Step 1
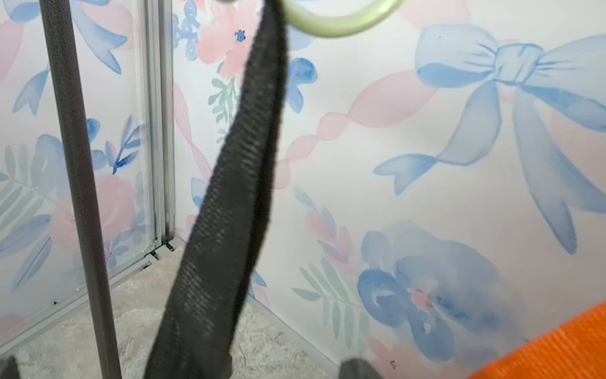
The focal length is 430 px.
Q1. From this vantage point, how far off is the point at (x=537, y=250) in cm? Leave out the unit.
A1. 42

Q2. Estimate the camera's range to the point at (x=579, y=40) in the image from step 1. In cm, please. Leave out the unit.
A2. 35

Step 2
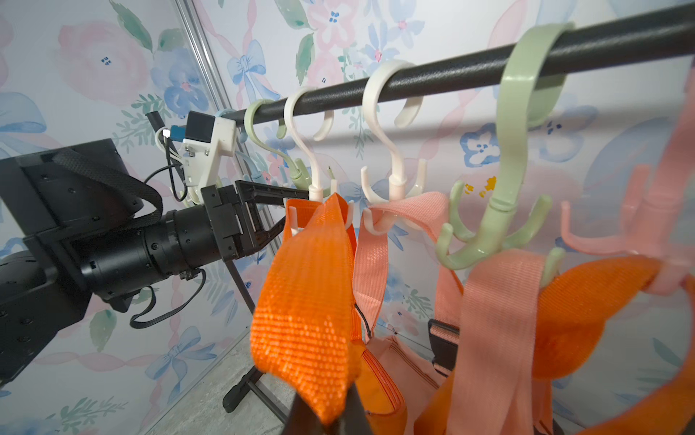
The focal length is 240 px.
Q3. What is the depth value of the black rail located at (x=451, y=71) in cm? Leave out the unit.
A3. 13

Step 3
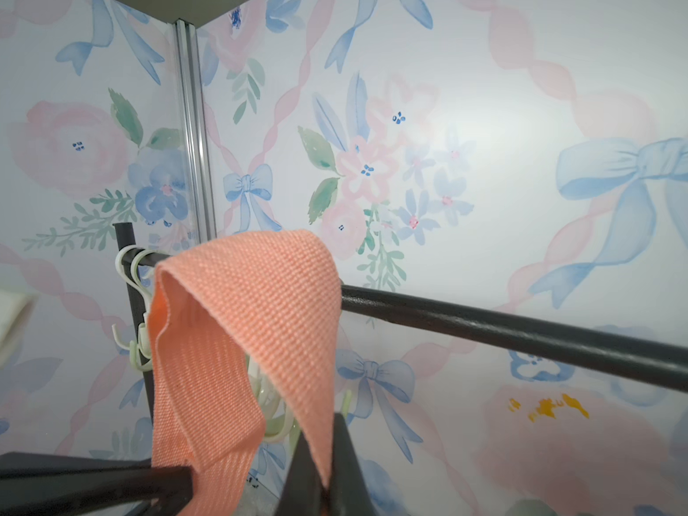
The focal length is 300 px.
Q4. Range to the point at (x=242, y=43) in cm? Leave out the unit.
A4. 52

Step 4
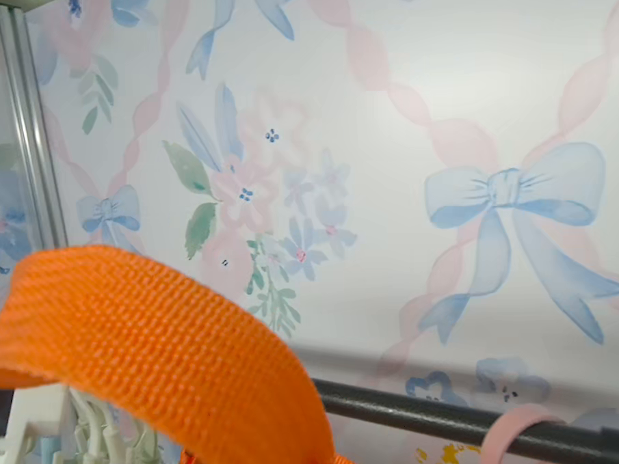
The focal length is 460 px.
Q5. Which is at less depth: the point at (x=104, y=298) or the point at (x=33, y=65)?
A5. point at (x=104, y=298)

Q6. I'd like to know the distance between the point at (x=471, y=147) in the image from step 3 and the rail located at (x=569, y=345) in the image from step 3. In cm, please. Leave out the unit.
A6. 28

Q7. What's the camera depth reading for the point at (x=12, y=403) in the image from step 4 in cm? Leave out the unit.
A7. 19

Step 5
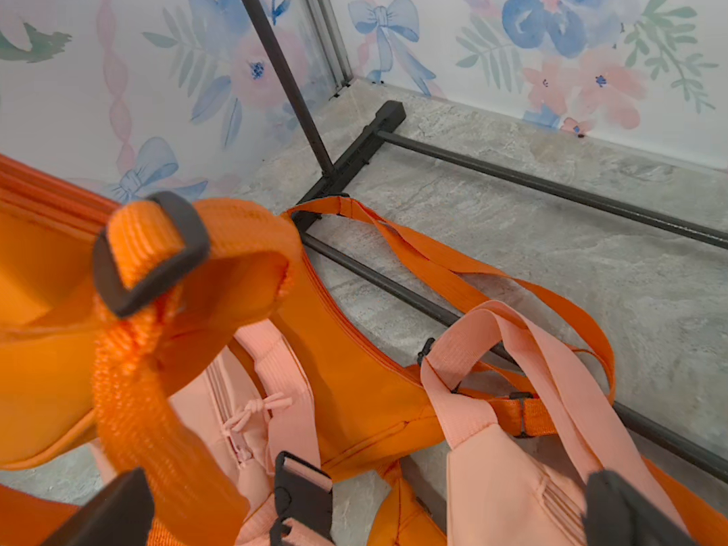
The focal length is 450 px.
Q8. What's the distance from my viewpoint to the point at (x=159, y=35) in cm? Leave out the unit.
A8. 59

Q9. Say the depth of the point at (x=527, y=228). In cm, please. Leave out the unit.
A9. 49

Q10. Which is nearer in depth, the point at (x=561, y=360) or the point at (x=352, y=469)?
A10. point at (x=561, y=360)

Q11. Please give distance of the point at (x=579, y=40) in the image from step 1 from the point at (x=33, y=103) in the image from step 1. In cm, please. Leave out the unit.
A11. 51

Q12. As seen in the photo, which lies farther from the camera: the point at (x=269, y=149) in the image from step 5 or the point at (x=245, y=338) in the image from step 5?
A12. point at (x=269, y=149) in the image from step 5

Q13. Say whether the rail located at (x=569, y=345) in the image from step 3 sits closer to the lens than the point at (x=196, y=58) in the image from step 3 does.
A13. yep

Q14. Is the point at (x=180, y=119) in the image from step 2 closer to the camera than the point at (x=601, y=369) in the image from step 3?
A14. nope

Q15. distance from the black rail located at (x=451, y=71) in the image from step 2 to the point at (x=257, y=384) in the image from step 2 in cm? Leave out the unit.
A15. 72

